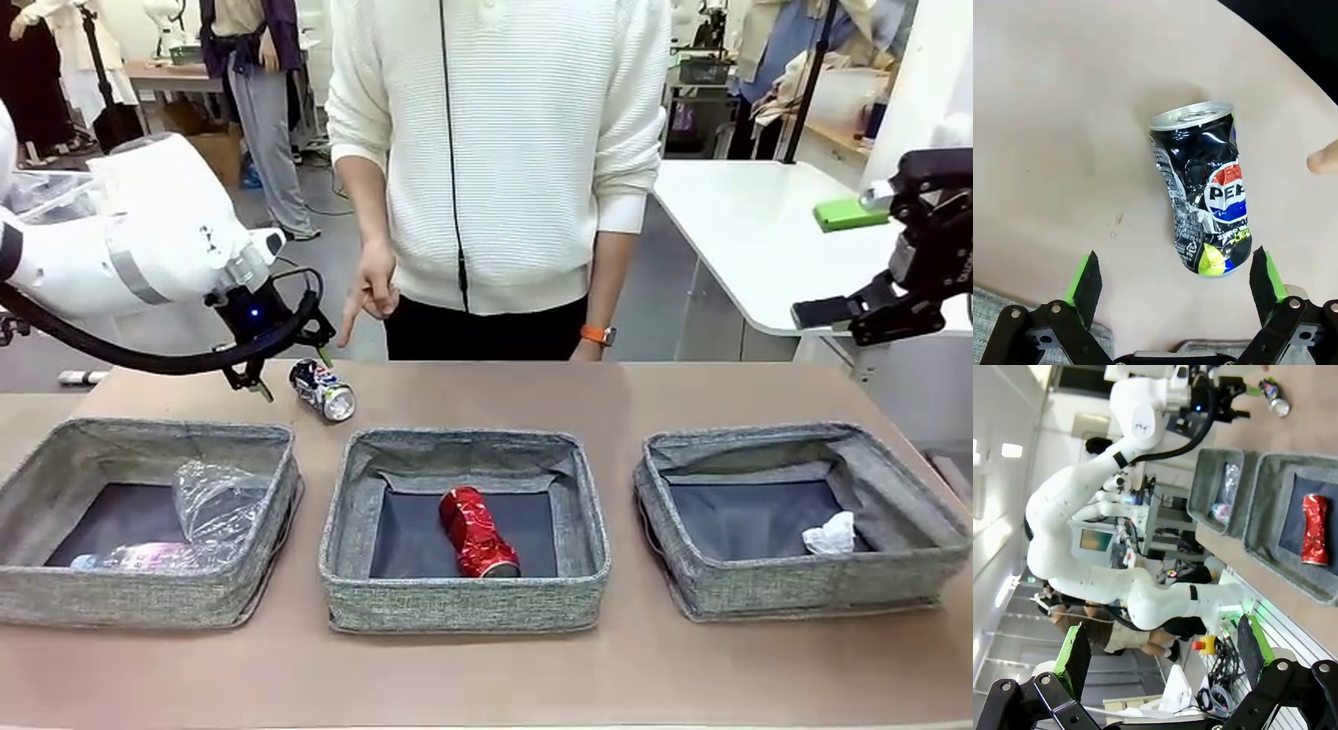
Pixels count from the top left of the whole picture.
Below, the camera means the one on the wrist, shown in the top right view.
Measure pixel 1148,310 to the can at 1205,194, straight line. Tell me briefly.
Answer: That's roughly 14.0 cm.
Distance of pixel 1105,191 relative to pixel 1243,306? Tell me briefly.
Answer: About 20.2 cm apart.
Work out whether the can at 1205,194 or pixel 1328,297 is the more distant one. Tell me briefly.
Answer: Looks like pixel 1328,297.
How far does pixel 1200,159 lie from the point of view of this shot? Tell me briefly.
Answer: The camera is 14.6 cm from pixel 1200,159.
